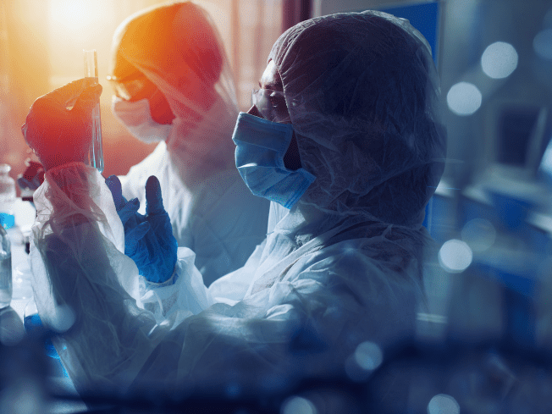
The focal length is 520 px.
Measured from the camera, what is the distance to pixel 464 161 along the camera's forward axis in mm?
2468

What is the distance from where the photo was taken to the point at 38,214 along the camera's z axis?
81 centimetres

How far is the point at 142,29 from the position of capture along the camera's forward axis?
62.0 inches

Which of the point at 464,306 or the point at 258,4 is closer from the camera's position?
the point at 464,306

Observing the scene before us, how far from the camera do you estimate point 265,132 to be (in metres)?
0.89

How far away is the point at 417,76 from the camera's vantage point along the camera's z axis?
2.77ft

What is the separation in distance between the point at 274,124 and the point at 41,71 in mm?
1904

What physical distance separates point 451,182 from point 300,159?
177cm

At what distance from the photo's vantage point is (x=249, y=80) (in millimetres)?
2693

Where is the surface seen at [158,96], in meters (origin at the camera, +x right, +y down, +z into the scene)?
(-0.37, -0.35, 1.61)

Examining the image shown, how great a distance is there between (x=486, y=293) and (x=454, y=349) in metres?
1.96

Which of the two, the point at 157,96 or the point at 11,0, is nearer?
the point at 157,96

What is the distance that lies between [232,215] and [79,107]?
665 millimetres

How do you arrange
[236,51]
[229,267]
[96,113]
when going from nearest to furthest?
[96,113] → [229,267] → [236,51]

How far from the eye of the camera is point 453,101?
2.45 metres

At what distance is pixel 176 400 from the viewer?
302 millimetres

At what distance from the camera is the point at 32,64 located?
7.70ft

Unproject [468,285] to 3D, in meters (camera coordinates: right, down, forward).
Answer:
(0.80, 0.33, 2.26)

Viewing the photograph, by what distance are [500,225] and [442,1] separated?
3.13 ft

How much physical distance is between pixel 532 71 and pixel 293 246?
1.84 metres

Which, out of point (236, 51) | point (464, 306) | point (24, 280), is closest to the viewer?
point (24, 280)

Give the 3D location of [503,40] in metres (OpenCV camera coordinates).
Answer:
(0.98, -0.72, 2.33)

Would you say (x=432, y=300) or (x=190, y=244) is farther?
(x=190, y=244)
